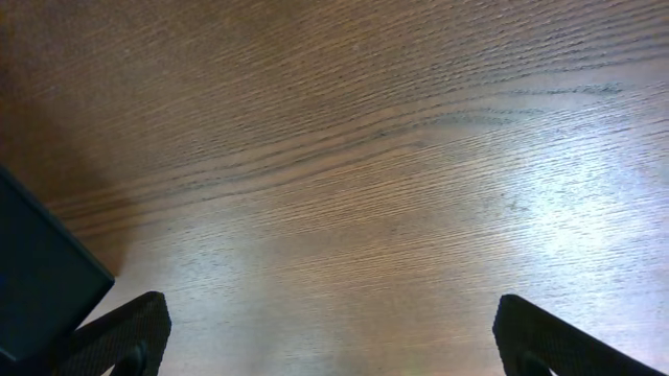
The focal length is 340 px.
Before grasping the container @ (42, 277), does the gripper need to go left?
Yes.
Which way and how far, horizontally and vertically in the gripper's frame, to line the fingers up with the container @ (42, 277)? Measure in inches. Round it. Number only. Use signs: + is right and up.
-8, -4
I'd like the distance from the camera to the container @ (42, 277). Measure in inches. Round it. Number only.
10
